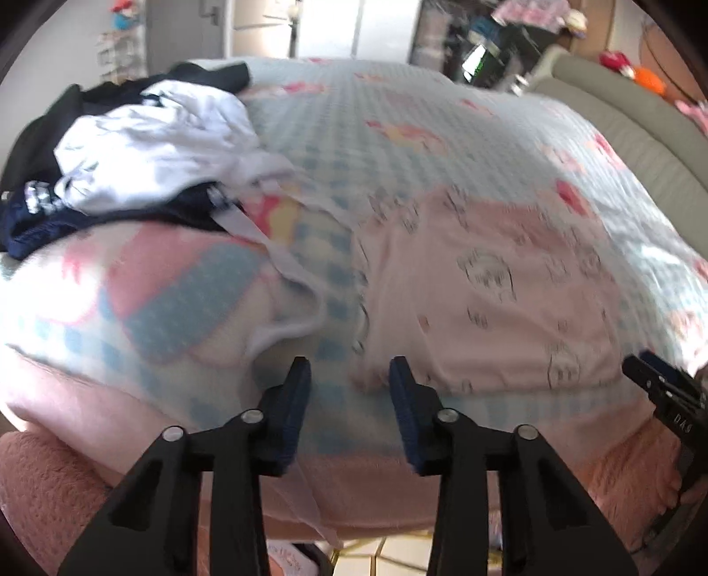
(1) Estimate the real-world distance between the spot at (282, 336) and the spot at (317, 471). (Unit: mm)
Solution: 65
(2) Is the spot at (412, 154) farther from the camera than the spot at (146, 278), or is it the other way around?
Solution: spot at (412, 154)
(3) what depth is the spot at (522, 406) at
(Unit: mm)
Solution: 129
